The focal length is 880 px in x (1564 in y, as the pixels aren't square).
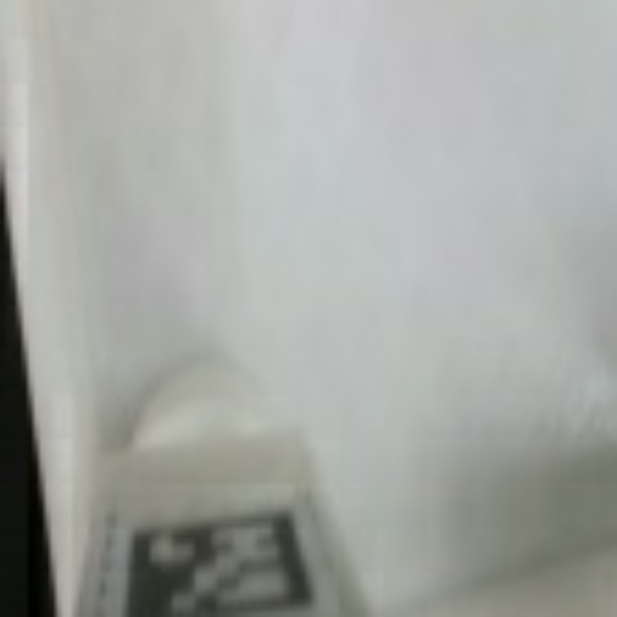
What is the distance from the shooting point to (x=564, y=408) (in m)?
0.177

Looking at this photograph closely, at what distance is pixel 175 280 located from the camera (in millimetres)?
167

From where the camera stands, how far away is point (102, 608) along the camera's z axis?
0.313ft

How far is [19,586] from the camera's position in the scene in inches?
6.67

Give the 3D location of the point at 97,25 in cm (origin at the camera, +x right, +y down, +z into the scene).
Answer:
(-3.9, -3.0, 16.2)

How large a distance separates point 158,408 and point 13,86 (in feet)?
0.146

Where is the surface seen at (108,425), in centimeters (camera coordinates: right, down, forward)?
(-3.9, 1.3, 16.8)

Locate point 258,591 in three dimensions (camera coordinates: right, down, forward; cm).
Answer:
(-0.6, 1.8, 9.8)

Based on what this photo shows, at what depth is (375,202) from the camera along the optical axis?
170mm

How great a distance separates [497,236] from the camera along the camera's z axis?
0.568 feet

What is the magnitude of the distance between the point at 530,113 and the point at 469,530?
0.153 ft

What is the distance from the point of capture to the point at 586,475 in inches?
7.04

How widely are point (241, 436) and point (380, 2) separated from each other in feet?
0.175

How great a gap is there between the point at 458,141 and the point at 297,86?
3.1 cm

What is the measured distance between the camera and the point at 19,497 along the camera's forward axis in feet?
0.552

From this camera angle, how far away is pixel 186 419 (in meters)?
0.153

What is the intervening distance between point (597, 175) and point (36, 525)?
0.115 metres
